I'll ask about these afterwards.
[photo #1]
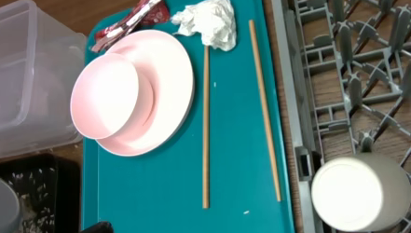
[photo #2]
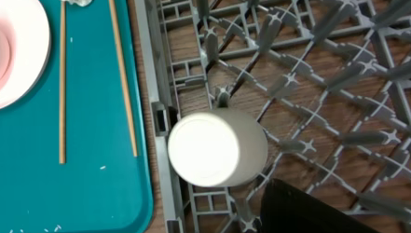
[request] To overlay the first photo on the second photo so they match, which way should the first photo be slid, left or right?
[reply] Left.
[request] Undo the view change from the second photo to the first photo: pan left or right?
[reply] Right.
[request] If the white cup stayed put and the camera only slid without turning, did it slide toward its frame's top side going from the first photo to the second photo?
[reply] No.
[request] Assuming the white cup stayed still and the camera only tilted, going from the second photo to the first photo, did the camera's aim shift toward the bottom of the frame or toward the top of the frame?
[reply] Toward the top of the frame.
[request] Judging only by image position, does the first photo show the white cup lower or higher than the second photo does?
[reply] Lower.
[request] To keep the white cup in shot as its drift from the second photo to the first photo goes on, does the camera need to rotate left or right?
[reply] Right.
